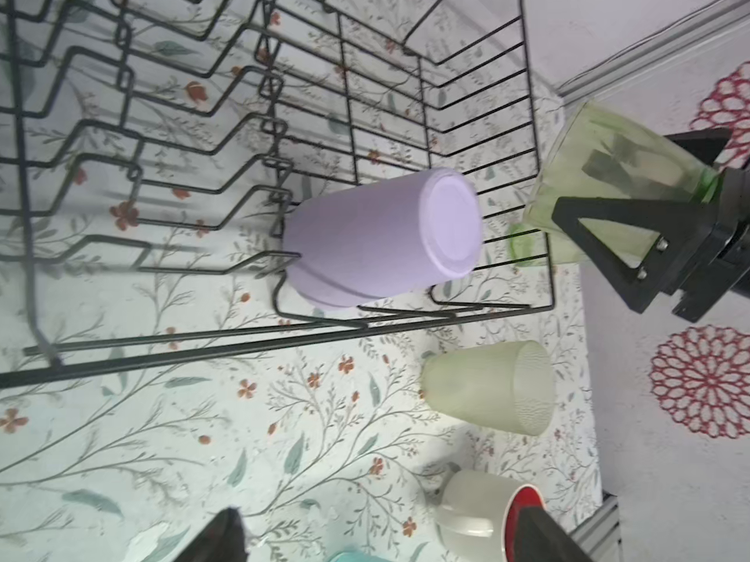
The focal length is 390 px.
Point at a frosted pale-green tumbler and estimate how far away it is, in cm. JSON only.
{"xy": [489, 384], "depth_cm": 34.2}
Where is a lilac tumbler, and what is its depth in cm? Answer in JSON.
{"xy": [389, 237], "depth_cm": 22.8}
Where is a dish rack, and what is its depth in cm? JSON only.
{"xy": [358, 99], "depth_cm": 39.2}
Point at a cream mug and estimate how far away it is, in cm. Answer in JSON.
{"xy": [482, 505], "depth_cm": 37.4}
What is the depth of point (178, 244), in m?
0.27
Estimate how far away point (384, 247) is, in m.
0.23
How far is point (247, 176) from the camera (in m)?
0.31
